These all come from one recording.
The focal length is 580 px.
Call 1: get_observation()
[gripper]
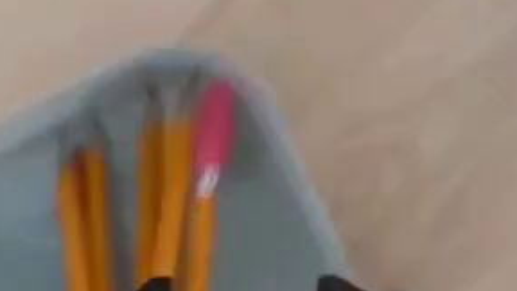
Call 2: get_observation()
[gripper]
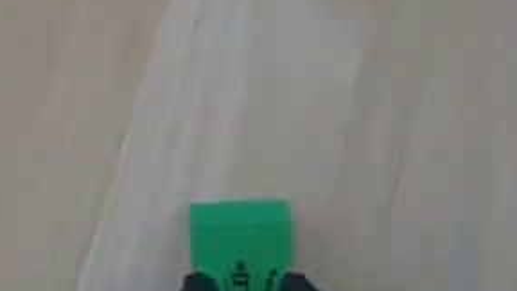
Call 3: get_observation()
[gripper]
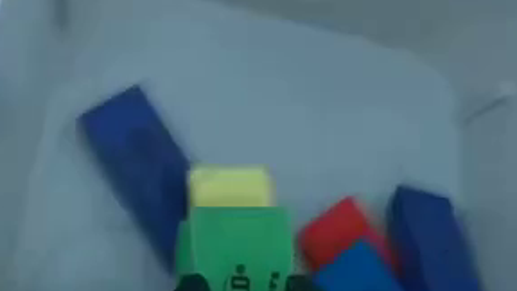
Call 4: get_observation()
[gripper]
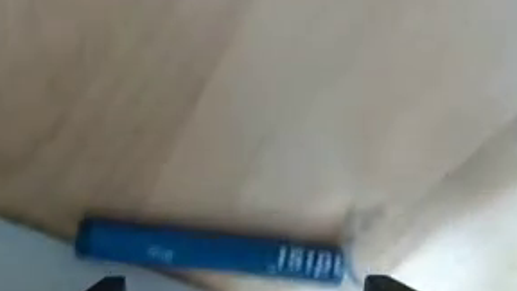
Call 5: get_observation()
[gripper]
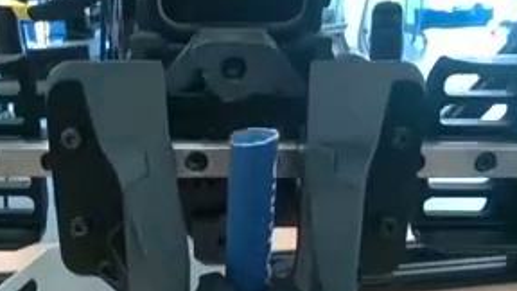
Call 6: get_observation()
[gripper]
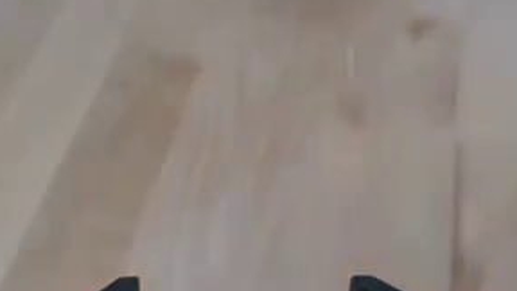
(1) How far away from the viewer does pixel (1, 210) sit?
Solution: 253 mm
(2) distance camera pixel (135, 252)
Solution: 248 mm
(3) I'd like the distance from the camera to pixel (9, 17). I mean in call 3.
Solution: 97 mm
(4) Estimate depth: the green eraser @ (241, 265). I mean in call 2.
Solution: 103 mm
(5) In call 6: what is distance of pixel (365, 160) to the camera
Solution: 294 mm
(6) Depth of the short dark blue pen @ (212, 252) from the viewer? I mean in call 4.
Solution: 111 mm
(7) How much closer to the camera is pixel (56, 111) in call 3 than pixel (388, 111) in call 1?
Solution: 74 mm
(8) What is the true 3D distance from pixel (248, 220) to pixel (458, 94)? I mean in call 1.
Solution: 88 mm
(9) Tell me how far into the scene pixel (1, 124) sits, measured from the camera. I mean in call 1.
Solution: 197 mm
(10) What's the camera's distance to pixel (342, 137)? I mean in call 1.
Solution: 216 mm
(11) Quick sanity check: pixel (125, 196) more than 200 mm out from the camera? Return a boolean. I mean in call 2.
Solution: false
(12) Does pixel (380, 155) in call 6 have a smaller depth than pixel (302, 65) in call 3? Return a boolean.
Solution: false
